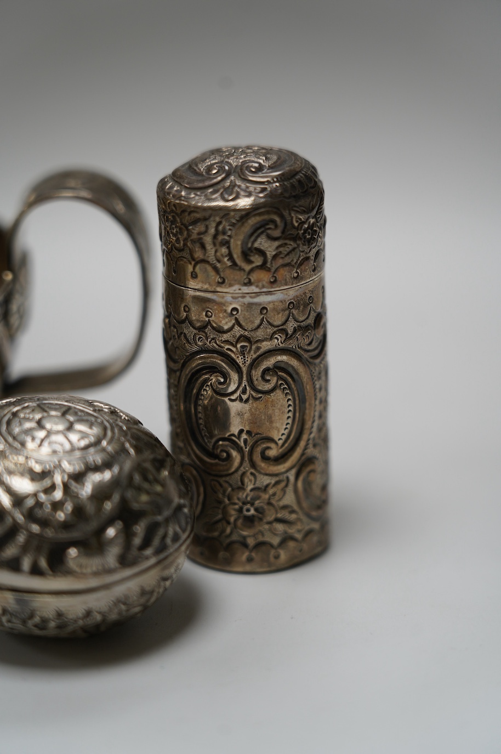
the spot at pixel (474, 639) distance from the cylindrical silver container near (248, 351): 6.0 centimetres.
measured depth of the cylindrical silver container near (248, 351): 27.2 centimetres.
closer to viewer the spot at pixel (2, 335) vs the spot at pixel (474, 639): The spot at pixel (474, 639).
